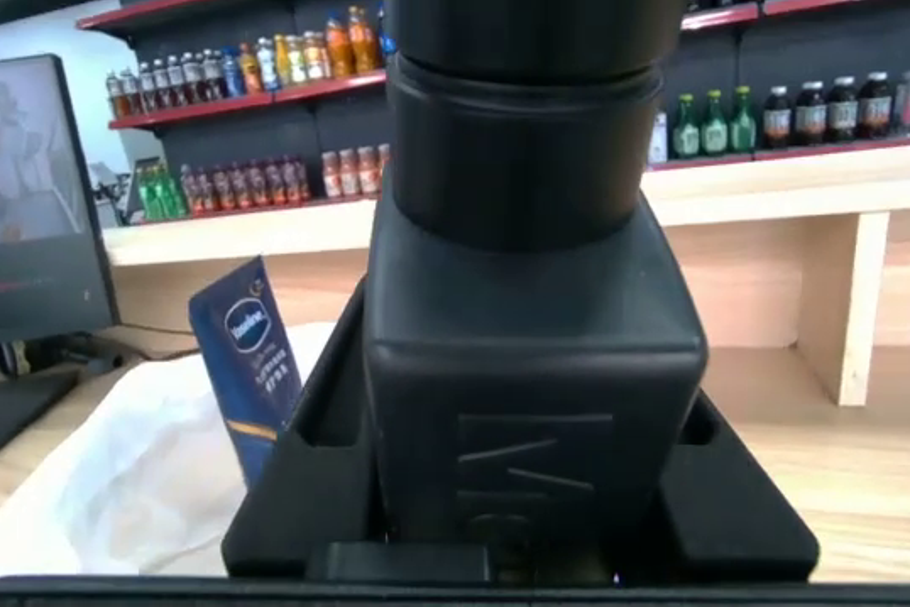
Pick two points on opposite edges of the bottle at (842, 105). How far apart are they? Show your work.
True size ≈ 16.6 cm
Edge pixels: (841, 141), (844, 77)
Size in the image = √((844 − 841)² + (141 − 77)²) = 64 px
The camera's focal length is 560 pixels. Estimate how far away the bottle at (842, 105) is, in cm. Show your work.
Depth = focal length × true size / size in the image = 560 × 16.6 / 64 = 145.2 cm
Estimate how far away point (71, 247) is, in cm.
54.5
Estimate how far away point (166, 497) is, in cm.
38.2
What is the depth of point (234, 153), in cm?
211.5
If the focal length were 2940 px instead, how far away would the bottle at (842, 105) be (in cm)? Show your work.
Depth = focal length × true size / size in the image = 2940 × 16.6 / 64 = 762.6 cm
